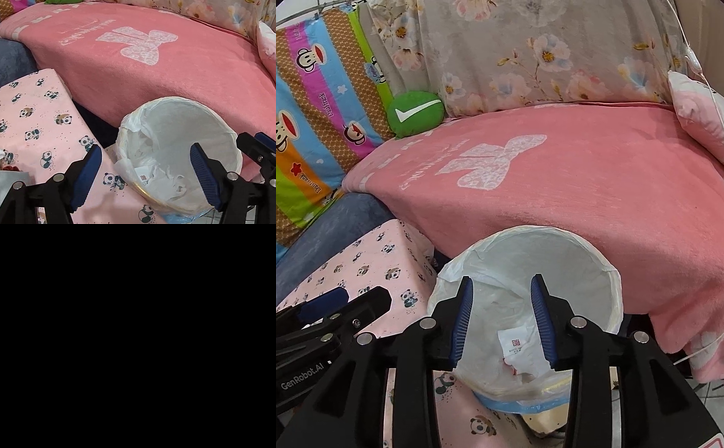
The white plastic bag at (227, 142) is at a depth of 30.1 centimetres.
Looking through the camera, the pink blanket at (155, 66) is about 37.6 centimetres away.
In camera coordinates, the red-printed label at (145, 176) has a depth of 44.2 centimetres.
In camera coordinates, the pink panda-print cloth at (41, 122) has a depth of 27.4 centimetres.
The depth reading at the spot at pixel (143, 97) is 39.0 centimetres.
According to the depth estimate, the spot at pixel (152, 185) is 42.2 centimetres from the camera.
